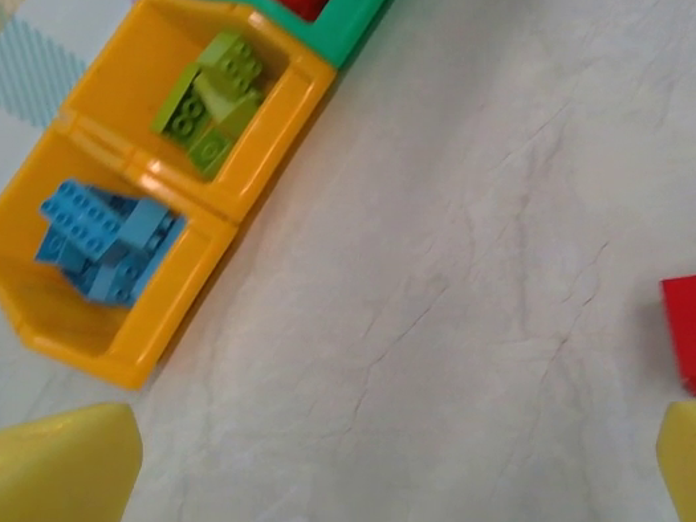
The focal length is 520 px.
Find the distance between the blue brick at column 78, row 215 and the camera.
350 millimeters.
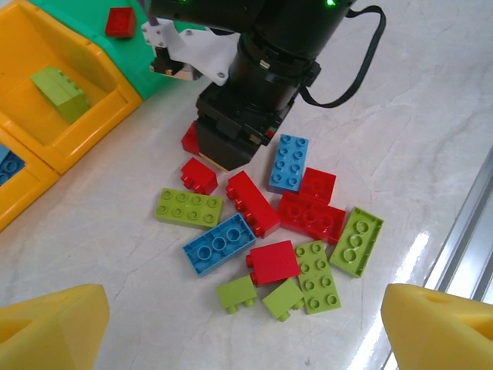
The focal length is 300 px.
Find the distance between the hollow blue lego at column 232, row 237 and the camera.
293 millimeters.
